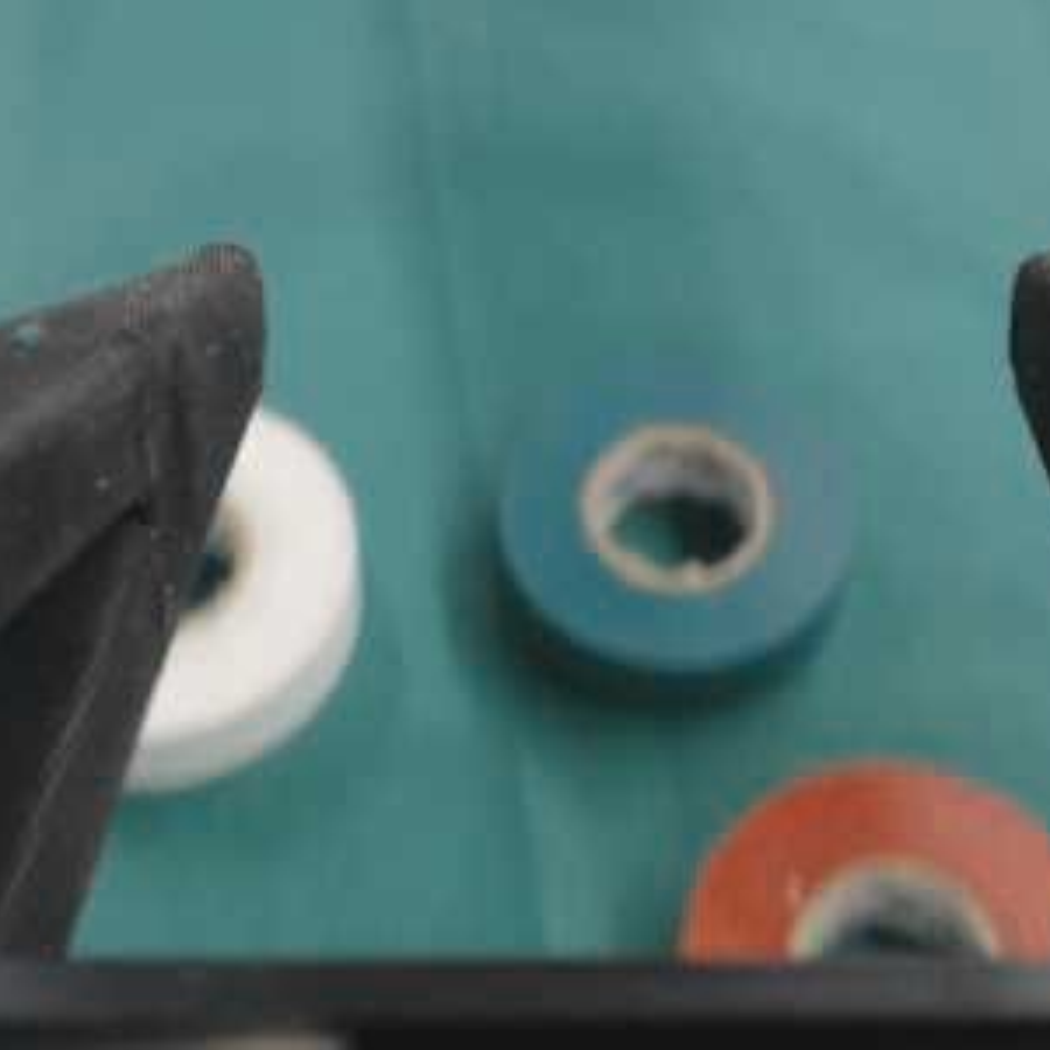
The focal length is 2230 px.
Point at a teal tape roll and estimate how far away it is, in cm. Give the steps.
Pixel: (673, 530)
Opposite edges: (502, 535), (852, 535)
Apparent size = 852 - 502 = 350 px
Real size ≈ 7.0 cm
Distance from the camera = focal length × real size / apparent size = 2230 × 7.0 / 350 = 44.6 cm
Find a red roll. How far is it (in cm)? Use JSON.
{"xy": [876, 855], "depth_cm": 40.5}
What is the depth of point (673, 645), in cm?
43.2
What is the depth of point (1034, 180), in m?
0.536
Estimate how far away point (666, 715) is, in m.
0.437
